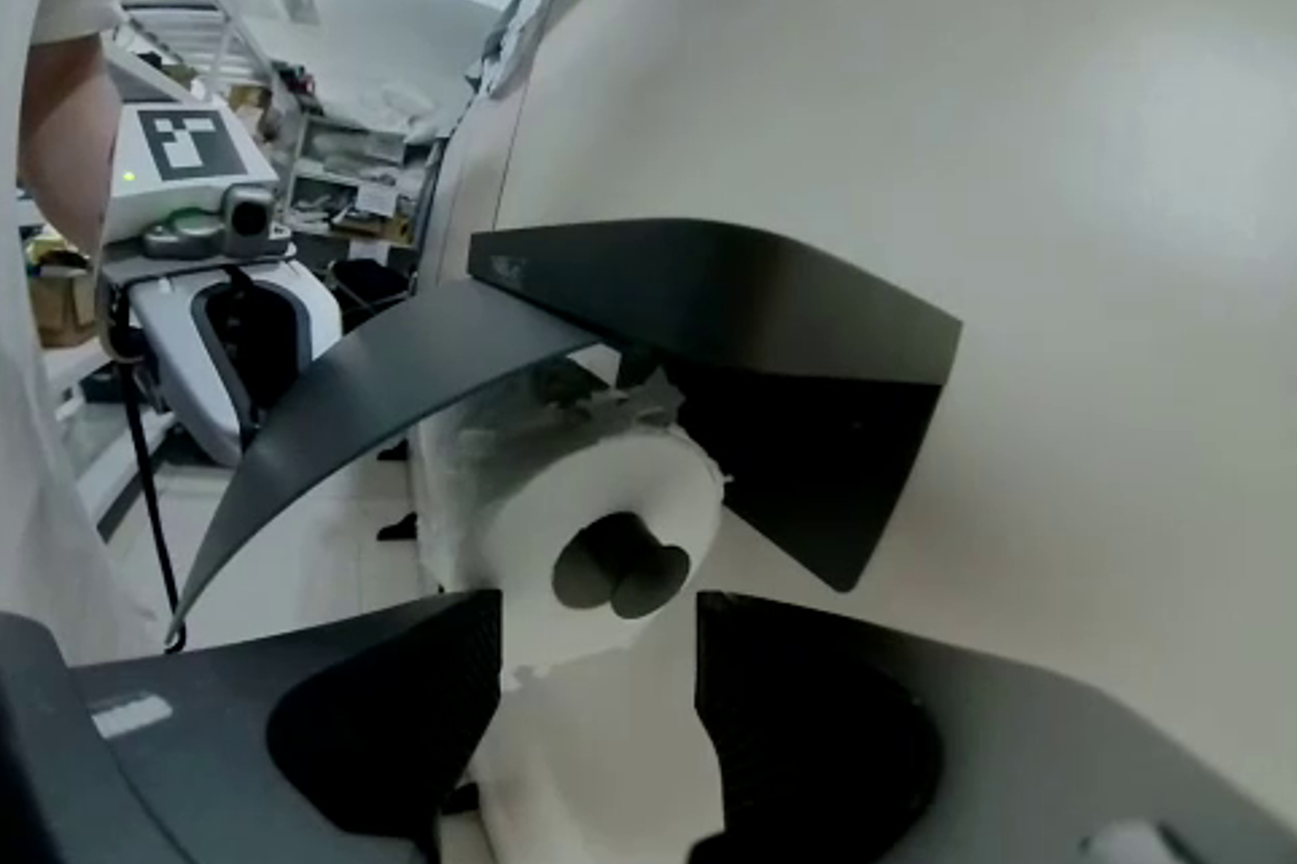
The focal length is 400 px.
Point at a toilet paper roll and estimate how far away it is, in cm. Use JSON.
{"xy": [566, 493], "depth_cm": 10.2}
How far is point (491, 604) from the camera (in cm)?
9.1
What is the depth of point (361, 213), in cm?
285.2
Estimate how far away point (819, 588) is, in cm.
13.1
